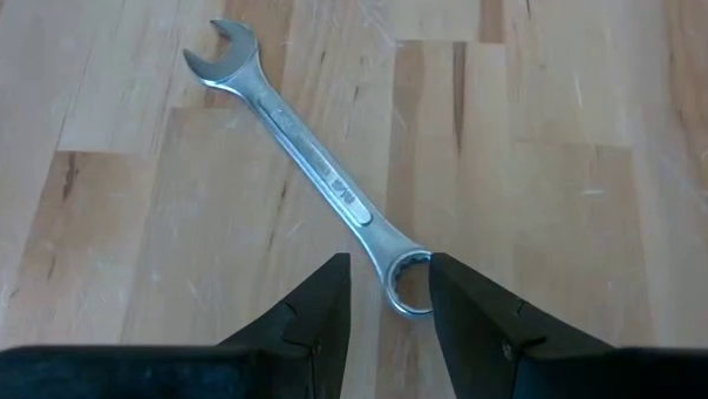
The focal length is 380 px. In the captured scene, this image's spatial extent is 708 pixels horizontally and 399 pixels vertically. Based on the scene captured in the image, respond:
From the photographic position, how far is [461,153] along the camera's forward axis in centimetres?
13.8

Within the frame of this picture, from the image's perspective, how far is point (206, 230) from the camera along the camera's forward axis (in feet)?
0.449

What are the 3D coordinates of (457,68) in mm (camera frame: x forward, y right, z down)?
(148, 41, -51)

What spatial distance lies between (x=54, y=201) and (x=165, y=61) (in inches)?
2.72

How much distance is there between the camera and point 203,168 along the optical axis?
144 mm

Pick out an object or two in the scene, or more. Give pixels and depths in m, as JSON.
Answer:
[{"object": "wrench", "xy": [312, 173], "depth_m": 0.139}]

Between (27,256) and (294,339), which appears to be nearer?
(294,339)

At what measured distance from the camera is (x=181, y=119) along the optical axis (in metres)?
0.150

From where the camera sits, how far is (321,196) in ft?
0.451

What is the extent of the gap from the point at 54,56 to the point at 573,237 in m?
0.218

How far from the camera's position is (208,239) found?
0.136m

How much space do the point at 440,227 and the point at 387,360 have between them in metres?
0.048

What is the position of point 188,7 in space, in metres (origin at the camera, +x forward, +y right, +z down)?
(0.165, -0.071, -0.082)

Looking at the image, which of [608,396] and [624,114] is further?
[624,114]

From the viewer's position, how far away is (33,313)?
0.133 m

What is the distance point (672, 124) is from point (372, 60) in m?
0.114

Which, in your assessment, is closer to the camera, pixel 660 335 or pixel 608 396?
pixel 608 396

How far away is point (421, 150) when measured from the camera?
0.140 m
